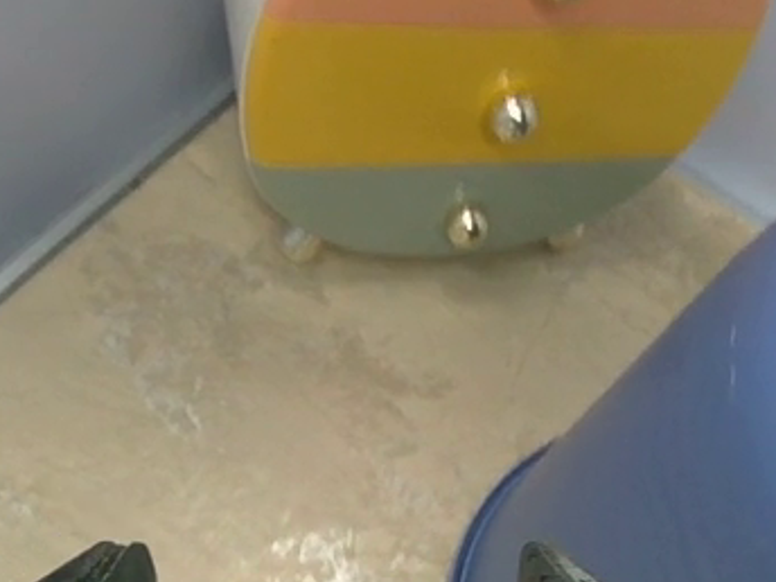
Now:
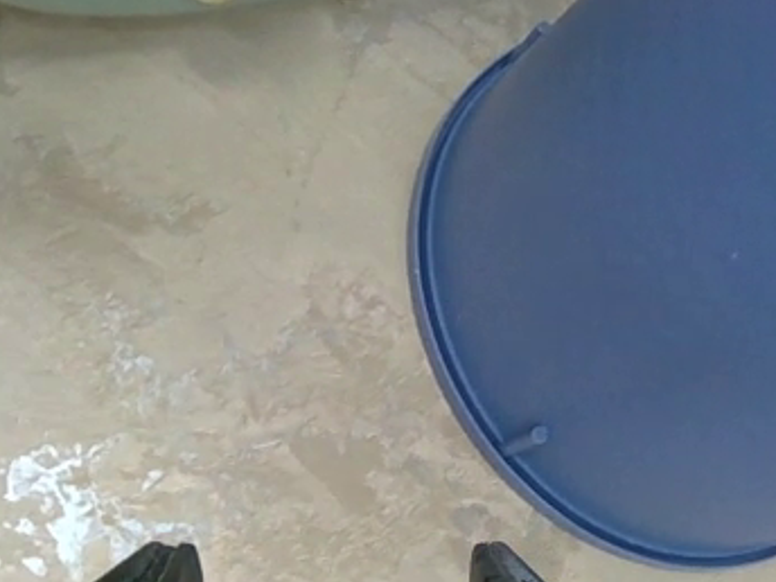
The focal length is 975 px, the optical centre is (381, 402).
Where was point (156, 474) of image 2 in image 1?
[401, 558]
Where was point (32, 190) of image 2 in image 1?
[334, 363]
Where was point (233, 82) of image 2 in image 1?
[473, 302]
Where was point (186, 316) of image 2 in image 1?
[429, 454]
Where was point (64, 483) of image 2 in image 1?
[338, 555]
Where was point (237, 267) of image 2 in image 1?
[468, 424]
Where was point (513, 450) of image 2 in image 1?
hidden
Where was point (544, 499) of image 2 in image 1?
out of view
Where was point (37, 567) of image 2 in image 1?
out of view
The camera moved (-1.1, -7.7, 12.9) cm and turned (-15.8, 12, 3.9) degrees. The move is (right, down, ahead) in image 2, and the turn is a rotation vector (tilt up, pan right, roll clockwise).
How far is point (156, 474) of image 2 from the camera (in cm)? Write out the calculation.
In image 1: (401, 558)
Lens distortion: small
With the camera's turn undone = (401, 558) rotated by (15.8, -12, -3.9) degrees = (195, 292)
Shift in y = 292 - 474 = -182 px
Pixels from centre = 292 - 402 = -110 px
Depth = (focal length × move down - pixels from centre × move ahead) / shift = (975 × (-7.7) - (-110) × 12.9) / (-182) = (-7507.5 - (-1419)) / (-182) = -6088.5 / (-182) = 33.5 cm
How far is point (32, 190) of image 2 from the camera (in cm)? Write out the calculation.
In image 1: (334, 363)
Lens distortion: small
With the camera's turn undone = (334, 363) rotated by (15.8, -12, -3.9) degrees = (102, 87)
Shift in y = 87 - 190 = -103 px
Pixels from centre = 87 - 402 = -315 px
Depth = (focal length × move down - pixels from centre × move ahead) / shift = (975 × (-7.7) - (-315) × 12.9) / (-103) = (-7507.5 - (-4063.5)) / (-103) = -3444 / (-103) = 33.4 cm
